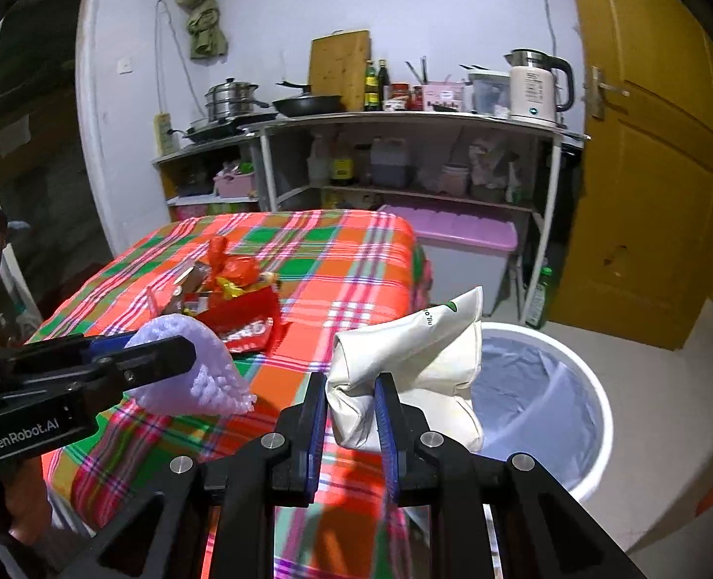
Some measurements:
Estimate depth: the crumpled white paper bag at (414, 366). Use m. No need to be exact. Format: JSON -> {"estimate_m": 0.13}
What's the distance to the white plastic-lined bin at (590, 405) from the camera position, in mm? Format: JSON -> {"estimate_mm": 236}
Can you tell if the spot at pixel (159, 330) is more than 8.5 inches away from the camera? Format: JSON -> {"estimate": false}
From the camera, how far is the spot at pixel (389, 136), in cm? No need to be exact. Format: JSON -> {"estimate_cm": 118}
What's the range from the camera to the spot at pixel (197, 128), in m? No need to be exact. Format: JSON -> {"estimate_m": 1.11}
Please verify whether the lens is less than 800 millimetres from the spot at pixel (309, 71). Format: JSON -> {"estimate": false}
